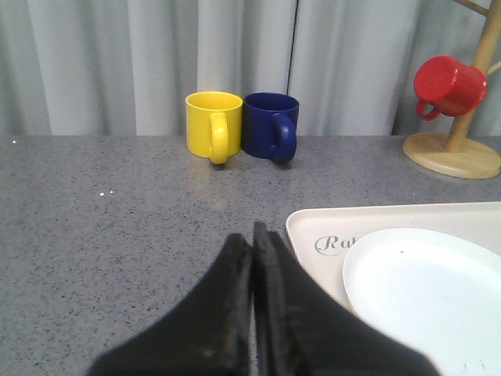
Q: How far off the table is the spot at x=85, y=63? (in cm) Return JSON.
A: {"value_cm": 11.5}
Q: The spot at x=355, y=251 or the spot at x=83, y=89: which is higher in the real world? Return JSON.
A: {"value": "spot at x=83, y=89"}
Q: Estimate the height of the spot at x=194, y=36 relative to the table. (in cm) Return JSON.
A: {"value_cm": 16.0}
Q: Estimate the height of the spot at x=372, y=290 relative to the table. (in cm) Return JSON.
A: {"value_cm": 0.0}
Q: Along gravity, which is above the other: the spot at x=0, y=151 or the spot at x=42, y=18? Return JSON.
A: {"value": "spot at x=42, y=18"}
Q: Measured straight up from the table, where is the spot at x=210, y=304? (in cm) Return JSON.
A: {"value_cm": 21.3}
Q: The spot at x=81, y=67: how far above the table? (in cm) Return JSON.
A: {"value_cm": 11.0}
